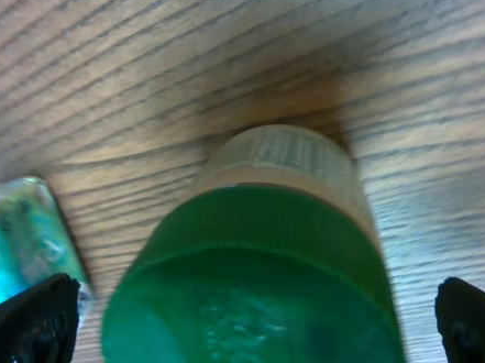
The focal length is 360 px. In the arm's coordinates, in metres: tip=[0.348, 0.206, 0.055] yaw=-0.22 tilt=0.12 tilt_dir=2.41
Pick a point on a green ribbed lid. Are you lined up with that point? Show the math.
Green ribbed lid: pixel (253, 286)
Going straight down, the gripper lands at: (282, 194)
Error right in the picture: about 0.001 m
Error up in the picture: about 0.020 m (measured parallel to the ground, though from here the point appears below the landing spot)
Picture right, in the arm's axes = (cos(yaw), sin(yaw)) = (cos(-0.22), sin(-0.22)) = (0.976, -0.218)
Picture up, in the arm's axes = (-sin(yaw), cos(yaw)) = (0.218, 0.976)
Move = error right * picture right + error up * picture up = 0.001 * (0.976, -0.218) + 0.020 * (0.218, 0.976) = (0.005, 0.019) m
Target = tip + move = (0.348, 0.206) + (0.005, 0.019) = (0.353, 0.225) m
Distance to move = sqrt(0.005^2 + 0.019^2) = 0.01965 m
Lined up (within 0.02 m)? 0.01965 < 0.02, so yes
